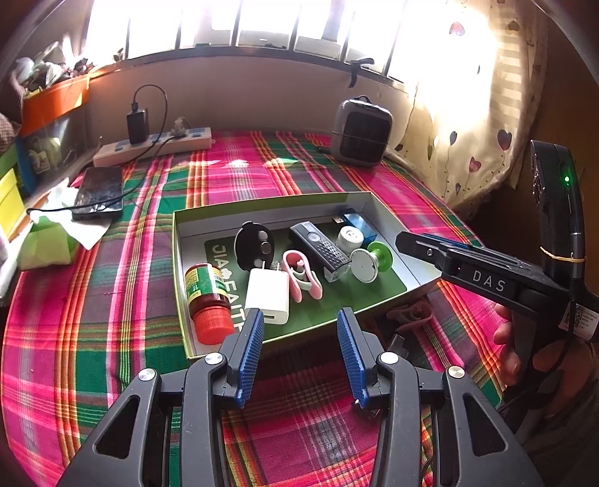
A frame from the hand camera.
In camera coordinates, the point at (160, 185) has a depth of 27.7 centimetres.
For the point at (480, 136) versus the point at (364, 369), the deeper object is the point at (480, 136).
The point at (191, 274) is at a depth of 15.8 centimetres.
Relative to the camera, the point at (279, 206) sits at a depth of 24.4 centimetres.
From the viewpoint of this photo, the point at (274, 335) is 16.7 centimetres away.
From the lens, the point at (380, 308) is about 17.4 centimetres away.
